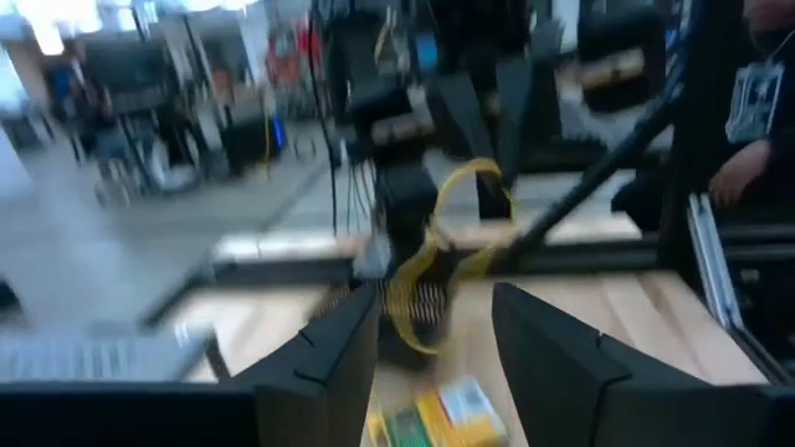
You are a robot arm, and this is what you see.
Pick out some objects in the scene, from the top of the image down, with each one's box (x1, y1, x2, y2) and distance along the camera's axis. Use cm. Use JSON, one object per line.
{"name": "black mesh basket", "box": [311, 279, 451, 371], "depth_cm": 50.3}
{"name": "yellow box", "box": [366, 376, 507, 447], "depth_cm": 36.8}

